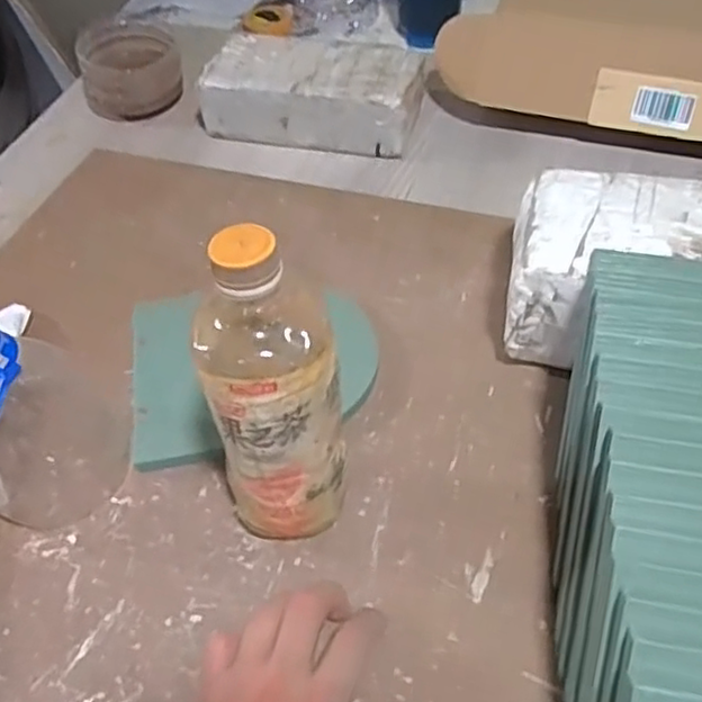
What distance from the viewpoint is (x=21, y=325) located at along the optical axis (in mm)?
557

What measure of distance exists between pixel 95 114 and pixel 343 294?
384 millimetres

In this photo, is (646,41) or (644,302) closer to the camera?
(644,302)

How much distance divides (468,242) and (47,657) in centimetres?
42.9

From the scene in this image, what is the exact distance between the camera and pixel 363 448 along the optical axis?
1.580 ft

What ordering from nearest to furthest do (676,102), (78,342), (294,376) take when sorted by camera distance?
(294,376) → (78,342) → (676,102)

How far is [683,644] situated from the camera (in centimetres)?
28.4

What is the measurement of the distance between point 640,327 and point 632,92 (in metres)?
0.356

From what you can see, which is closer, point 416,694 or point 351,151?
point 416,694

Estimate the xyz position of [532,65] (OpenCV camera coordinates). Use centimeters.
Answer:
(16.8, -26.3, 67.2)

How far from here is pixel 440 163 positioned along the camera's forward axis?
0.686 meters

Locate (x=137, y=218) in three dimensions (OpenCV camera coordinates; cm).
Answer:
(-18.9, -11.7, 64.4)

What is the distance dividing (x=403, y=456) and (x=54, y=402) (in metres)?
0.254

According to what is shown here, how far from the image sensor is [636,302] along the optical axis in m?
0.402

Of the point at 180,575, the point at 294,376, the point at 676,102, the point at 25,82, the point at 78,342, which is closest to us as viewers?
the point at 294,376

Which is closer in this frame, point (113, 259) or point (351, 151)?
point (113, 259)

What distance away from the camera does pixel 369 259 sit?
0.600 m

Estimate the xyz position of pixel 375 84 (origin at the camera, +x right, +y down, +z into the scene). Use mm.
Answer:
(22, -242, 664)

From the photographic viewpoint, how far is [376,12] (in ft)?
2.941

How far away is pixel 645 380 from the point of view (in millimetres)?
369

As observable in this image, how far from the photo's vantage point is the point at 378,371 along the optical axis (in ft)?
1.698

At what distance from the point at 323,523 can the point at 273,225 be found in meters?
0.302

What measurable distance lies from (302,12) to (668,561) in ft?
2.672
